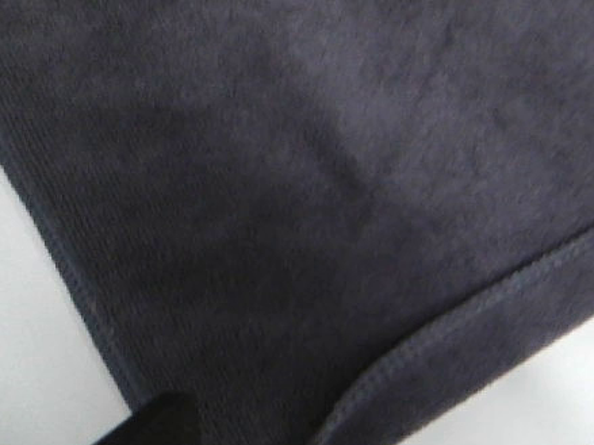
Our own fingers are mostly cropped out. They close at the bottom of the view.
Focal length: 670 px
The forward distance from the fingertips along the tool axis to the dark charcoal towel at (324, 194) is 8 centimetres.
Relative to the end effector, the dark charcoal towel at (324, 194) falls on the left.
